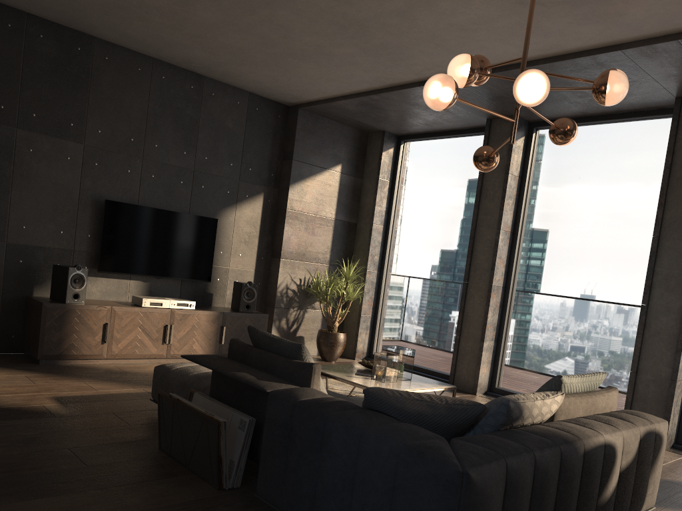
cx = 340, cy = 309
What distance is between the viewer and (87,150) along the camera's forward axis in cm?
566

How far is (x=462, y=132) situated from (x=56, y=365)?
5073 millimetres

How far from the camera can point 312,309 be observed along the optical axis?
7620 mm

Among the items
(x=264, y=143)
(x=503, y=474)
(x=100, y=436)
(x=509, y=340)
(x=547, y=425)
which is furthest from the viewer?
(x=264, y=143)

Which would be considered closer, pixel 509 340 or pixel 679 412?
pixel 679 412

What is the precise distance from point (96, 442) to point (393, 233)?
17.0 feet

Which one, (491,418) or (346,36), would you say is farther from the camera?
(346,36)

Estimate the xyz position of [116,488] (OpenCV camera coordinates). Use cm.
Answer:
(-107, 85, 281)

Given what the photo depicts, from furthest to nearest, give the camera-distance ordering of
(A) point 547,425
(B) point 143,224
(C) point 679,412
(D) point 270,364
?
(B) point 143,224 > (C) point 679,412 > (D) point 270,364 > (A) point 547,425

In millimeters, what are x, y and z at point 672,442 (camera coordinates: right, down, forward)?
(2870, 1157, 5095)

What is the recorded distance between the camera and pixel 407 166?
766cm

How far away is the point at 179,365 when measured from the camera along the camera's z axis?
4138 millimetres

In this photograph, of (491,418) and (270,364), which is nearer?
(491,418)

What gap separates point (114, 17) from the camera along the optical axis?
5.03m

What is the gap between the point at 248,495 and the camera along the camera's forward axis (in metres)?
2.93

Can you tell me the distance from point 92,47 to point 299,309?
361cm

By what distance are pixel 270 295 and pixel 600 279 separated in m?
3.74

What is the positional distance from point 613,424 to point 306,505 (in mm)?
1568

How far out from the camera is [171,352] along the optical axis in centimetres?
598

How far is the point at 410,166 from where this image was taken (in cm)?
762

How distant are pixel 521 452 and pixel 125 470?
1993mm

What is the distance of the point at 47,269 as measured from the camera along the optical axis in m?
5.57

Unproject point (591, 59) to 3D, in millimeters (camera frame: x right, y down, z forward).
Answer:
(1919, -1914, 4501)
